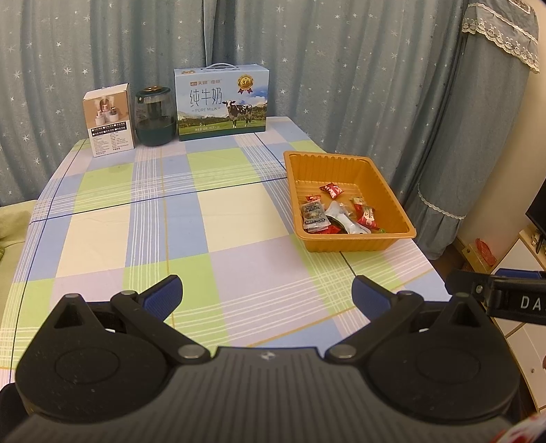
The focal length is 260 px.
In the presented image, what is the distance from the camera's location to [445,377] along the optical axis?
43mm

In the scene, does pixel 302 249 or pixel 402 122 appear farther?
pixel 402 122

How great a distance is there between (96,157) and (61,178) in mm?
129

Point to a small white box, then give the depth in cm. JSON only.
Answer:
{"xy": [109, 118], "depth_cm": 56.9}

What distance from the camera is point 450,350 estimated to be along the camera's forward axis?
0.052 m

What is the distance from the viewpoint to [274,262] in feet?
1.368

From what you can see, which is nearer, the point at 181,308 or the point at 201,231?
the point at 181,308

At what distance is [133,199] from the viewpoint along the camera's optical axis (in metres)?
0.497

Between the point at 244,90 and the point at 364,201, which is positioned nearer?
the point at 364,201

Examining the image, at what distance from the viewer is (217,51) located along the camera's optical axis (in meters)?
0.755

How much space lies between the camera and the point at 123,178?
0.549m

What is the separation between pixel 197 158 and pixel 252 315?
17.48 inches

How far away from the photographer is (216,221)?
47.5 cm

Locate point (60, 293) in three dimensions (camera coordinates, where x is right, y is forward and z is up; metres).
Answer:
(-0.351, 0.308, -0.123)

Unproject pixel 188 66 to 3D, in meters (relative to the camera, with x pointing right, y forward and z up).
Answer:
(-0.267, 0.686, 0.494)

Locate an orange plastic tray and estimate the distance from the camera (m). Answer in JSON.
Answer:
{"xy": [388, 193], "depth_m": 0.481}

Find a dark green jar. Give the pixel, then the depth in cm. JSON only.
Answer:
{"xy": [153, 116], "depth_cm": 62.7}

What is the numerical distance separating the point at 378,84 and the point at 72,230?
4.241 feet

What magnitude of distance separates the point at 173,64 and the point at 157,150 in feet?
0.988

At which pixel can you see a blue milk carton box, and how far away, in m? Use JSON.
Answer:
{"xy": [221, 101], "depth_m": 0.674}

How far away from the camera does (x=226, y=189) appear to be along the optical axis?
21.69 inches
